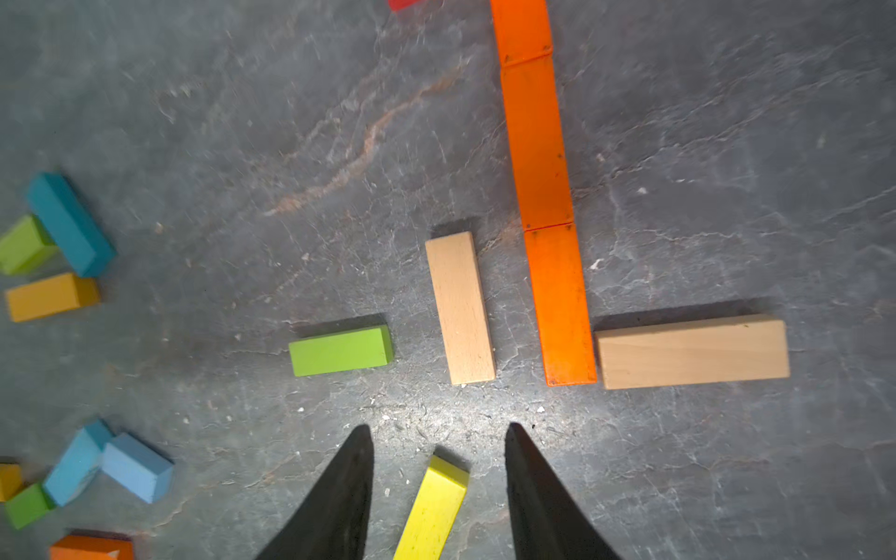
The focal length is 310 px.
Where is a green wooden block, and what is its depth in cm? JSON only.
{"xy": [359, 348], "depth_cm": 22.3}
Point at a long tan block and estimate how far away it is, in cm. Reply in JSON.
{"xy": [735, 348], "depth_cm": 17.2}
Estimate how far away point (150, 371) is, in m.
0.284
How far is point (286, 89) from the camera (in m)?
0.235
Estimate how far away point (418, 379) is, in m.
0.230
